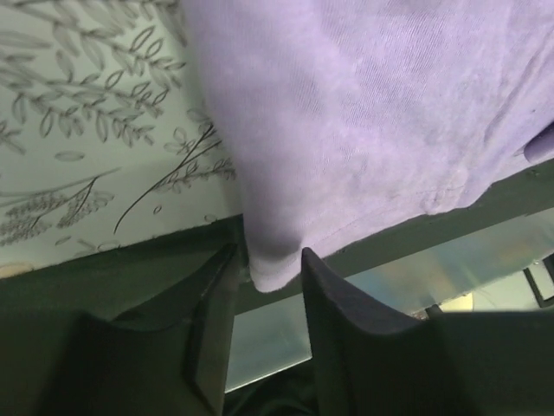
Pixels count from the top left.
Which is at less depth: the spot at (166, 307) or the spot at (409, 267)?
the spot at (166, 307)
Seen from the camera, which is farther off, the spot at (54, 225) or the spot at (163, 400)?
the spot at (54, 225)
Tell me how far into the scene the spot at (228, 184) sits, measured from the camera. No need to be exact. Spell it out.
eleven centimetres
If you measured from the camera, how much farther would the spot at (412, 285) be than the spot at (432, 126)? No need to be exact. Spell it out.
twenty-seven centimetres
